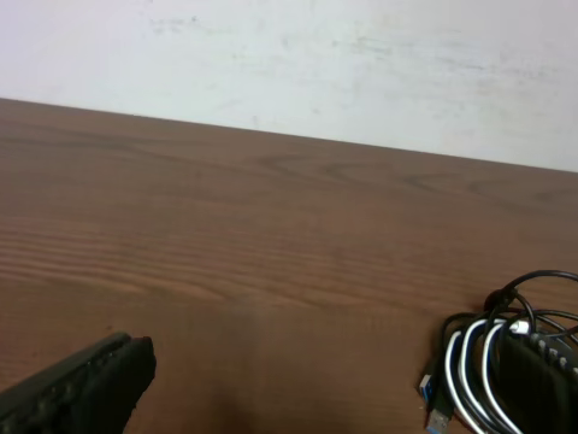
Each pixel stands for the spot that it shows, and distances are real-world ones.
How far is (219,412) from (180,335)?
6.8cm

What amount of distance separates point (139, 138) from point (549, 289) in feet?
1.742

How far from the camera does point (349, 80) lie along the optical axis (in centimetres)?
55.1

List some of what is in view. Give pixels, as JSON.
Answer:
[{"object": "cables", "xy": [489, 361]}]

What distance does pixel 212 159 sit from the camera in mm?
521

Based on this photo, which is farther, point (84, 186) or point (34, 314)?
point (84, 186)

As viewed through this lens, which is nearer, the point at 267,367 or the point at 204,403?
the point at 204,403

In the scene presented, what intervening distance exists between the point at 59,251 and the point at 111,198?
9.0 centimetres

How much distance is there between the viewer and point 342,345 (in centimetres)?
29.3

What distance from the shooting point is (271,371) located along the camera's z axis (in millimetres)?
272

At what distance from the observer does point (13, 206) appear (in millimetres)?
405

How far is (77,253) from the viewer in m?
0.358

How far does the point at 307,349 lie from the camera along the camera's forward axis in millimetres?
290

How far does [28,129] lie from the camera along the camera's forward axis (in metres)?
0.545

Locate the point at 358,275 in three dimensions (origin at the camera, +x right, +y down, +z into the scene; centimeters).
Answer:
(6.5, 5.4, 35.8)

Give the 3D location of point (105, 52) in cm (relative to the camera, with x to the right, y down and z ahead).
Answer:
(-25.0, -22.5, 56.1)

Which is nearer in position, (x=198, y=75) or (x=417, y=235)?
(x=417, y=235)

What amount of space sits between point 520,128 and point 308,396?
52.9 centimetres
